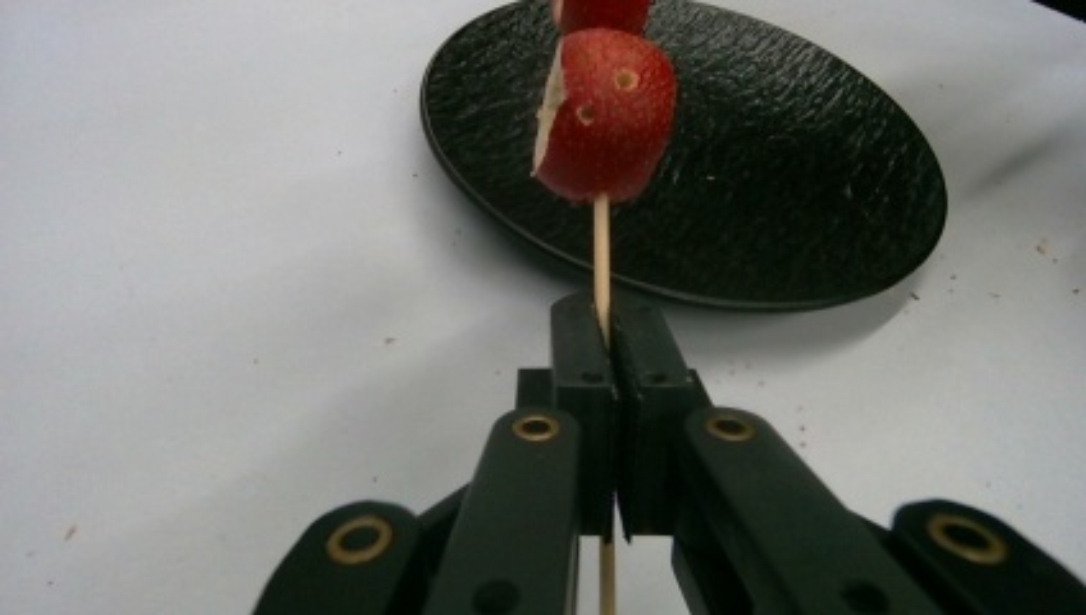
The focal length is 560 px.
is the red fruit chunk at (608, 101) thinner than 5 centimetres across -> yes
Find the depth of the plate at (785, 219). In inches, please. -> approximately 8.1 inches
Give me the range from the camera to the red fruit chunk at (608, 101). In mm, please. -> approximately 95 millimetres
